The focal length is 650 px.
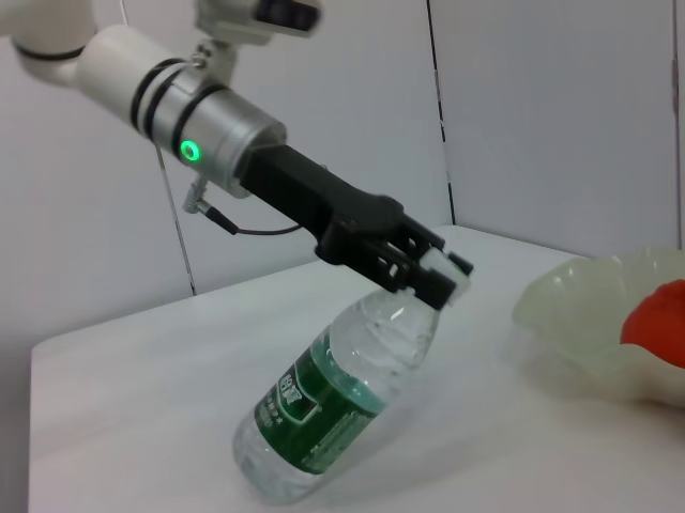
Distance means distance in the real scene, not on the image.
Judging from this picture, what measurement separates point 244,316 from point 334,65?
0.360 meters

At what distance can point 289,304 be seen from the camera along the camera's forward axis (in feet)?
2.492

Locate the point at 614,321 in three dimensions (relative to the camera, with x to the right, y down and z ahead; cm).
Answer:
(22.2, 5.3, 54.6)

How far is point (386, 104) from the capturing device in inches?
35.68

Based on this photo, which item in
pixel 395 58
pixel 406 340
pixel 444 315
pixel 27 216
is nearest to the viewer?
pixel 406 340

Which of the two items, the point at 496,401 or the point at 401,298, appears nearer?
the point at 401,298

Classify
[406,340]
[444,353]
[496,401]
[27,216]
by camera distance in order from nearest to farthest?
[406,340] → [496,401] → [444,353] → [27,216]

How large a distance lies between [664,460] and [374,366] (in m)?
0.176

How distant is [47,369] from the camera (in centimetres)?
68.7

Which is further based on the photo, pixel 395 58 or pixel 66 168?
pixel 395 58

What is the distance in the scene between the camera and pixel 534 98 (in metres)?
0.762

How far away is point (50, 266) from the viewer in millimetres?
780

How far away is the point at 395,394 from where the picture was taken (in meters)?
0.386

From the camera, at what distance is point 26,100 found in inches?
28.88

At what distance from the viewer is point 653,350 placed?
0.422m

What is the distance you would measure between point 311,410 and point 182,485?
0.411 feet

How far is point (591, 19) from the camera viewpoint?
2.159ft

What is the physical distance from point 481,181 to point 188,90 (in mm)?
570

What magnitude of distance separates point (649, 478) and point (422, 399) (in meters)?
0.172

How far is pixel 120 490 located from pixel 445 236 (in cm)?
60.1

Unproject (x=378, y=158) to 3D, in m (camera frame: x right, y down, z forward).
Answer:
(0.041, -0.142, 0.922)

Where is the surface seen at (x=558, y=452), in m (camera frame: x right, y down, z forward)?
(0.128, 0.120, 0.401)
